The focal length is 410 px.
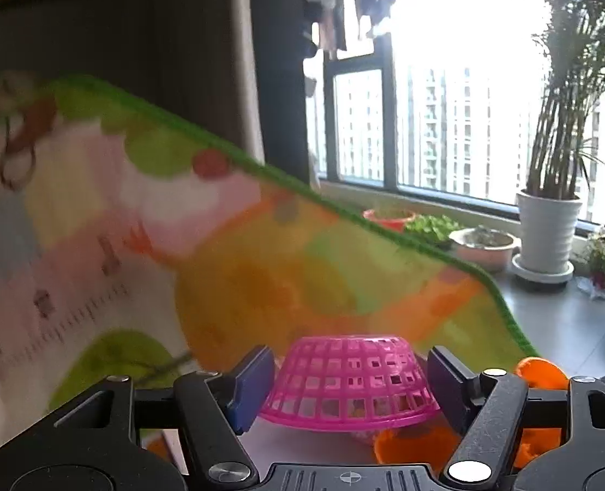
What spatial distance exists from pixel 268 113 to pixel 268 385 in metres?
1.014

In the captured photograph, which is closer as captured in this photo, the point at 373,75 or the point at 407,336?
the point at 407,336

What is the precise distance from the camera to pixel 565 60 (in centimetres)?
138.9

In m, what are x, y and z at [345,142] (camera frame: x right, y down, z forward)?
(0.337, -0.842, 3.258)

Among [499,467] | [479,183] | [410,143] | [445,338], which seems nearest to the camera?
[499,467]

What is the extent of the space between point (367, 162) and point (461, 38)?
1.236 meters

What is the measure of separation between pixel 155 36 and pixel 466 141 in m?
2.059

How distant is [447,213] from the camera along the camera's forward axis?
2.383m

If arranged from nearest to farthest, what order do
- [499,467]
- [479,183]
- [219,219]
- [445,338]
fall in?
[499,467] < [445,338] < [219,219] < [479,183]

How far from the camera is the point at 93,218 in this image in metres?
0.413

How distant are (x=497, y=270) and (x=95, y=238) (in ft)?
6.164

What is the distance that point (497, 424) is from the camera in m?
0.071

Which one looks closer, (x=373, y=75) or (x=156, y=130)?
(x=156, y=130)

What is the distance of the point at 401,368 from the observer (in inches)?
4.99

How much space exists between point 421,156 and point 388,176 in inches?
12.22

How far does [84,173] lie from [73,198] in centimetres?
3.2

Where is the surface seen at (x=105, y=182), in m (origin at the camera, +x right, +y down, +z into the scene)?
(-0.225, -0.071, 0.422)

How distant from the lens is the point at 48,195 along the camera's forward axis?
0.409 metres

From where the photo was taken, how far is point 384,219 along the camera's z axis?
2498 mm

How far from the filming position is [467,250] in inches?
75.75

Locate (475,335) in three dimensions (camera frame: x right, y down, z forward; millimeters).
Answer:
(181, 95, 396)

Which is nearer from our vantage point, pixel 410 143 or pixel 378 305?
pixel 378 305

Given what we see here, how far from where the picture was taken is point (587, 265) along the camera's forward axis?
157.3 centimetres
